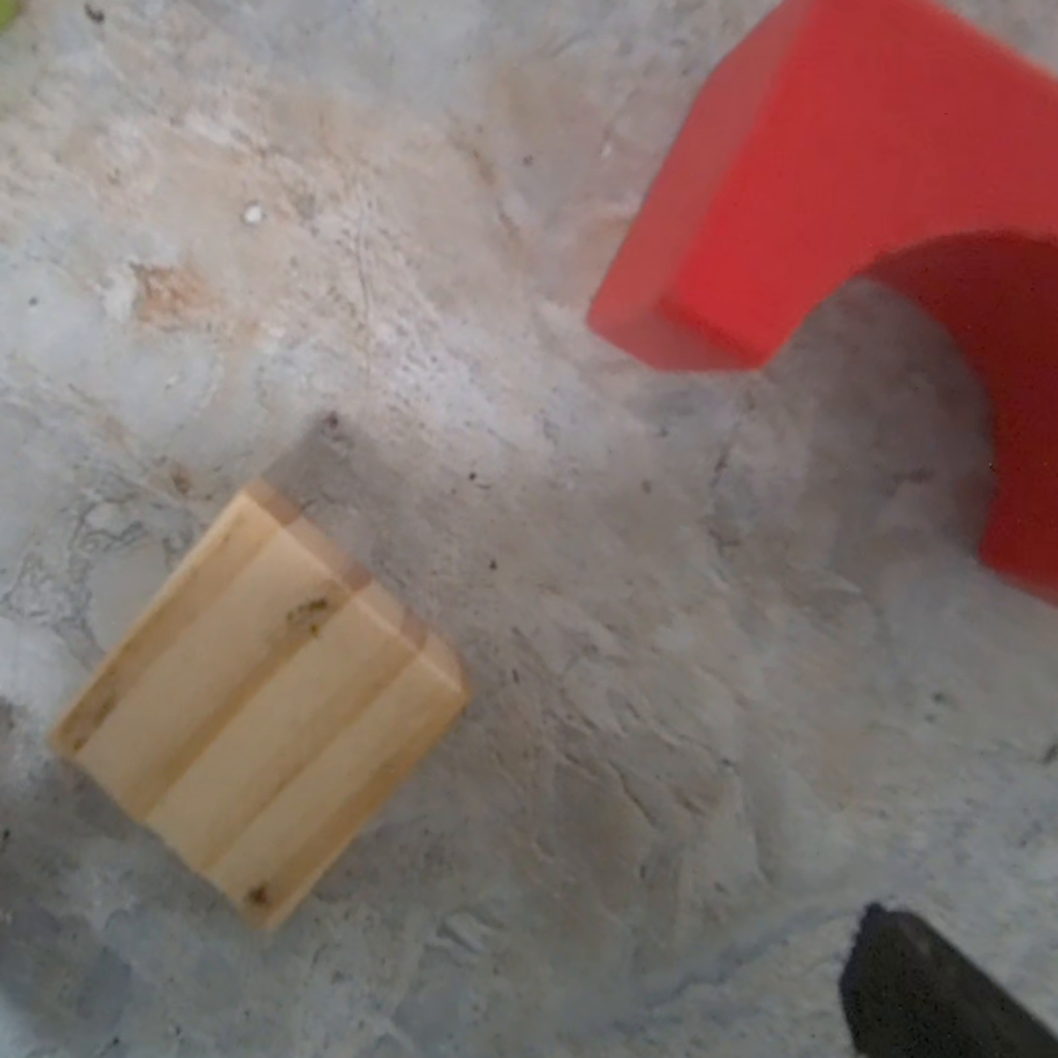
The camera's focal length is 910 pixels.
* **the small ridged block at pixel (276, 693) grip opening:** 2.9 centimetres
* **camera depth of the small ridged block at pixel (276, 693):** 8.8 centimetres
